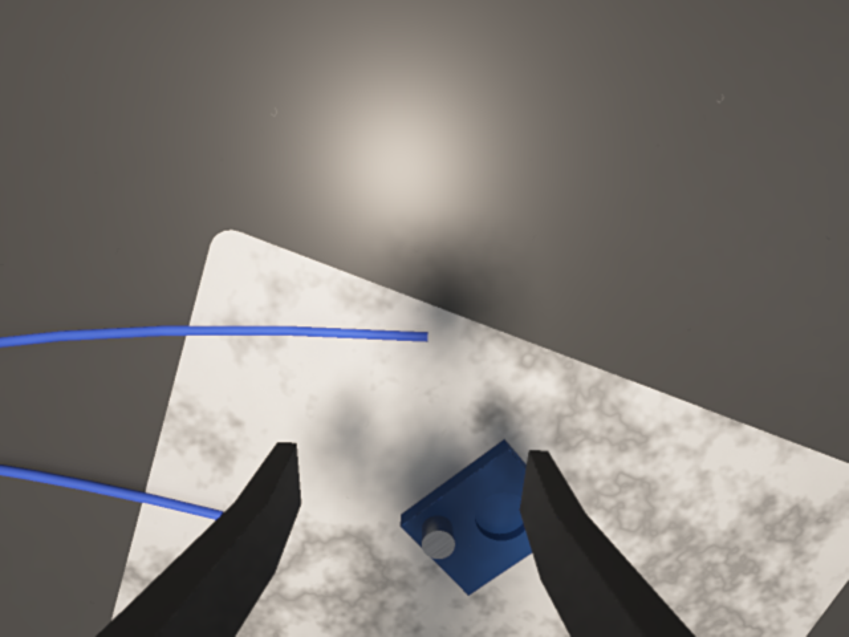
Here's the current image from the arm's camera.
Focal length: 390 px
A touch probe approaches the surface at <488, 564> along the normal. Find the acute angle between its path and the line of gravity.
0°.
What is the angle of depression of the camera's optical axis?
77°.
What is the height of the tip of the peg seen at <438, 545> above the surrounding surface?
1.1 centimeters.
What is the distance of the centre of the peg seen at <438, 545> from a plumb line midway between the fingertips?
9.6 centimeters.
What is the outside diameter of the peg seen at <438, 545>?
1.8 centimeters.
